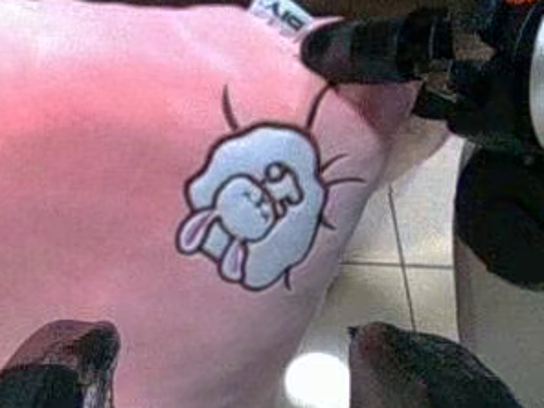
Operator: Give the pixel coordinates of a pillow.
Robot: x=109, y=206
Operator: Would you say the point at x=164, y=381 or the point at x=193, y=164 is farther from the camera?
Robot: the point at x=164, y=381
Operator: What is the distance between the camera and the point at x=15, y=125?
Robot: 311 millimetres
